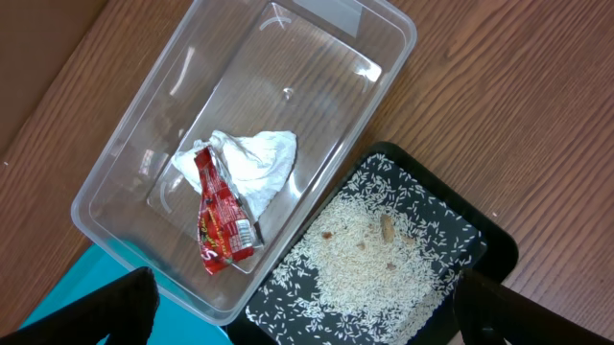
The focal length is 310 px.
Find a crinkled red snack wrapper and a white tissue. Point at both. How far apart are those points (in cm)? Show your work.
Crinkled red snack wrapper: pixel (226, 235), depth ≈ 34.2 cm
White tissue: pixel (256, 157), depth ≈ 34.7 cm
Gap across the image ≈ 9.1 cm
Depth gap = 34.7 - 34.2 = 0.5 cm
Straight-line distance = √(gap across the image² + depth gap²) = √(9.1² + 0.5²) = 9.1 cm
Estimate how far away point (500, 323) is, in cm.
7.4
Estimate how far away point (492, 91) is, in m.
0.344
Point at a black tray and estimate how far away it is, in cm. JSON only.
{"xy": [497, 250], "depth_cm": 32.8}
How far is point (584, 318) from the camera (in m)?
0.333
